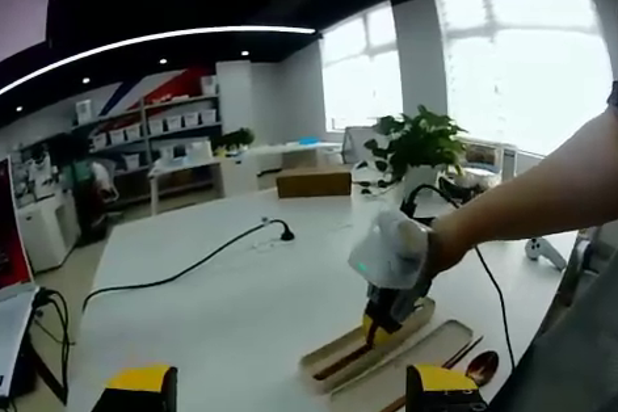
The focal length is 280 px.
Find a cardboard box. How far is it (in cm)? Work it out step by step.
Location: (318, 180)
Edges: (277, 183), (351, 180)
Apparent size = √((351 - 277)² + (183 - 180)²) = 74 px
True size ≈ 29.6 cm
Depth = focal length × true size / apparent size = 280 × 29.6 / 74 = 112.0 cm
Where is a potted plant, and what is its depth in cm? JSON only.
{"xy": [423, 143], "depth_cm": 96.2}
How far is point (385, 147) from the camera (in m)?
1.066
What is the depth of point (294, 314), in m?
0.457
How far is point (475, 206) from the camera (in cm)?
25.4
